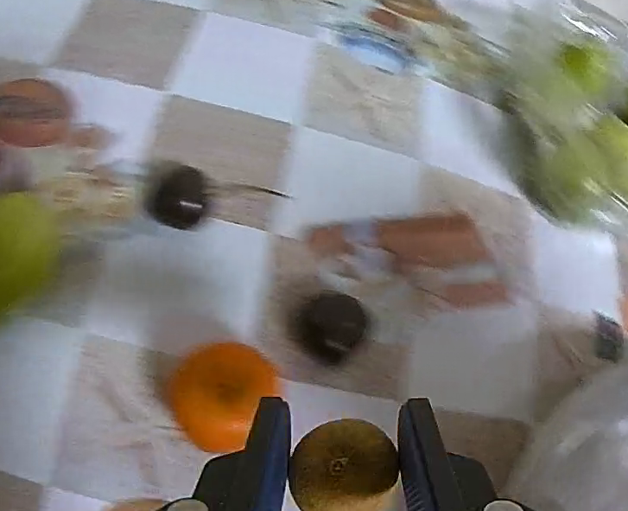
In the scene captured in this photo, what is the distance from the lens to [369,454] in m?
0.113

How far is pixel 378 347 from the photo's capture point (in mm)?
220

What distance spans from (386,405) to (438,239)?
85mm

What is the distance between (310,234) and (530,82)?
0.153m

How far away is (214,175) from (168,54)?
7.8 centimetres

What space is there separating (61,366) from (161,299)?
0.048m

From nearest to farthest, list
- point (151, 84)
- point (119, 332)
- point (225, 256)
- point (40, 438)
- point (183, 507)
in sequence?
point (183, 507) → point (40, 438) → point (119, 332) → point (225, 256) → point (151, 84)

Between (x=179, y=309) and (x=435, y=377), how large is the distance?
112 millimetres

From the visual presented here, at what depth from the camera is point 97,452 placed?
0.575ft

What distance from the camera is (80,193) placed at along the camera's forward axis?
21.4 cm

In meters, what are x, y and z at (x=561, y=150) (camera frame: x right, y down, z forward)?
(0.129, -0.055, 0.252)

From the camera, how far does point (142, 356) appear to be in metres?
0.195

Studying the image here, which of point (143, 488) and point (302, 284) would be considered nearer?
point (143, 488)

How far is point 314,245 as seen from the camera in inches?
9.13

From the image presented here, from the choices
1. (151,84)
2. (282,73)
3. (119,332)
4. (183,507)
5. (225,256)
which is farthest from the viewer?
(282,73)

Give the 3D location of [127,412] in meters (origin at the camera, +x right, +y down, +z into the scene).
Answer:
(-0.070, 0.058, 0.184)

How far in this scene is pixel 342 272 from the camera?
0.230m

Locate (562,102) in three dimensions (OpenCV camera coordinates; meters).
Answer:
(0.138, -0.087, 0.266)

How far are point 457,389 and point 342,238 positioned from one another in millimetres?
84

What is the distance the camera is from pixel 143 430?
0.602 feet

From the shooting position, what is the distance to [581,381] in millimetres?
239

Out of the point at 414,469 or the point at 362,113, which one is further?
the point at 362,113

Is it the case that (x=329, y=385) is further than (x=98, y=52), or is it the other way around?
(x=98, y=52)
